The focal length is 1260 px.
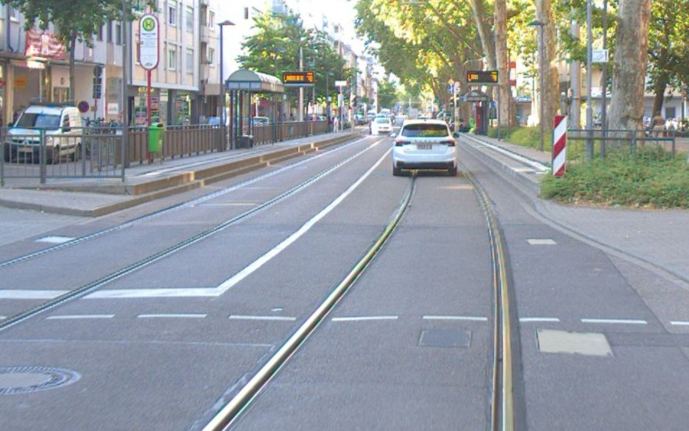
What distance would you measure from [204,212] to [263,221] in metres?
2.25

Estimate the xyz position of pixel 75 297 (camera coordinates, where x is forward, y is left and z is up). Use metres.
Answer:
(11.37, 2.36, -0.67)

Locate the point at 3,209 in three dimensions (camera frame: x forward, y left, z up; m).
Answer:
(20.29, 5.34, 0.11)

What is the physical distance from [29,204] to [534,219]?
7.88 m

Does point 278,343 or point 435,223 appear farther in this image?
point 435,223

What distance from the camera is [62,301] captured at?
36.0ft

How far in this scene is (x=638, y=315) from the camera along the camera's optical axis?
9.90 m

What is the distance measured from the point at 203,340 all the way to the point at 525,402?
288cm

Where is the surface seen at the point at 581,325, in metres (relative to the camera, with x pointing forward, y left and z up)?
(9.43, -1.78, -0.78)

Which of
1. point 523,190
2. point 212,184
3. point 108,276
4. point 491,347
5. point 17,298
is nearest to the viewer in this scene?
point 491,347

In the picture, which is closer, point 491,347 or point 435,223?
point 491,347

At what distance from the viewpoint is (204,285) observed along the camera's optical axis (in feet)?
38.5

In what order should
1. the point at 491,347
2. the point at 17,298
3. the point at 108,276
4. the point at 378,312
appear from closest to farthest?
the point at 491,347, the point at 378,312, the point at 17,298, the point at 108,276

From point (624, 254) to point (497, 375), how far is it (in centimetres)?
715

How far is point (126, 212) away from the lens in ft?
66.4

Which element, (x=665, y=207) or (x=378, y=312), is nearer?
(x=378, y=312)

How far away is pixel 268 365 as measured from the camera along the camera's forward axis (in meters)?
8.03

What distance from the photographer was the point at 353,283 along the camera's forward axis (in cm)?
1185

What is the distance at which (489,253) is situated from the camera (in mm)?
14404

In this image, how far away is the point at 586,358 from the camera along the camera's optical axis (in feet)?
26.8

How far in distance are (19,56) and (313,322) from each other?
4028 cm

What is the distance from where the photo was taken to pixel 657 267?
43.3ft

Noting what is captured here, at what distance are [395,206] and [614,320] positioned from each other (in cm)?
1195
